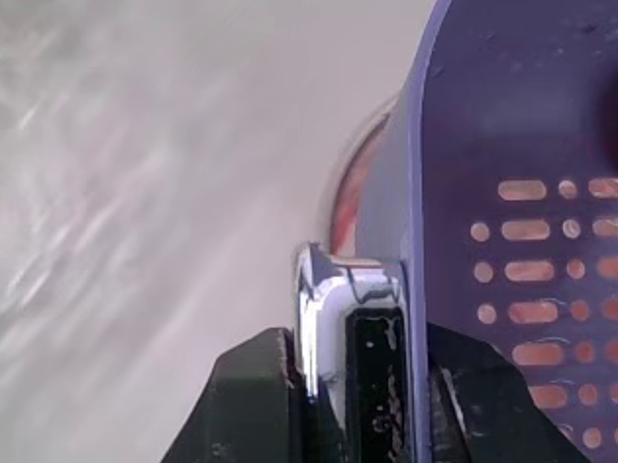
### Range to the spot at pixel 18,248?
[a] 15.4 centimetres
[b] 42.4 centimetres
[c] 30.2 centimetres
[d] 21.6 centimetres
[d] 21.6 centimetres

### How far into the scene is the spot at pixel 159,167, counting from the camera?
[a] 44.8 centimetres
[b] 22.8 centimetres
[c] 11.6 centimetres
[b] 22.8 centimetres

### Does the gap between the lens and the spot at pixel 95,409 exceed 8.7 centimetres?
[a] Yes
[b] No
[a] Yes

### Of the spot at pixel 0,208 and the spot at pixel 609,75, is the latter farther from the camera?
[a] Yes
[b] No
[b] No

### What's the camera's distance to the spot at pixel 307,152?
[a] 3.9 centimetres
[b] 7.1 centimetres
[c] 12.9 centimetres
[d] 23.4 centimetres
[d] 23.4 centimetres

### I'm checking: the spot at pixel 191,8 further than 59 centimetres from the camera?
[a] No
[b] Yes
[a] No

